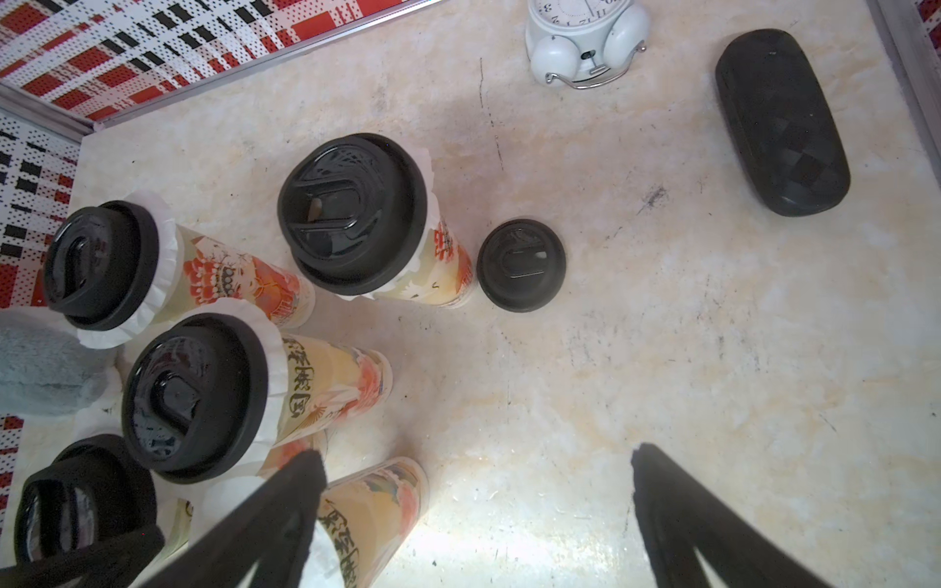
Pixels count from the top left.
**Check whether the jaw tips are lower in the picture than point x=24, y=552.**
no

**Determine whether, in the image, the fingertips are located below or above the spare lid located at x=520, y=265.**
below

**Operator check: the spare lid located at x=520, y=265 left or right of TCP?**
right

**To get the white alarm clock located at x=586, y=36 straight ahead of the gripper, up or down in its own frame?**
up

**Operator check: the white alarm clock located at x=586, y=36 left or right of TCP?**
right

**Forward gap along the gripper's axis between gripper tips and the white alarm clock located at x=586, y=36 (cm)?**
roughly 32.5 centimeters

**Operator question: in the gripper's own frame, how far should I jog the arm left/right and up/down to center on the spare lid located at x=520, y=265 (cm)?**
right: 4.3 centimeters and down: 3.8 centimeters

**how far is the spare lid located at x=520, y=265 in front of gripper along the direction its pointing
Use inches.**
roughly 9.4 inches

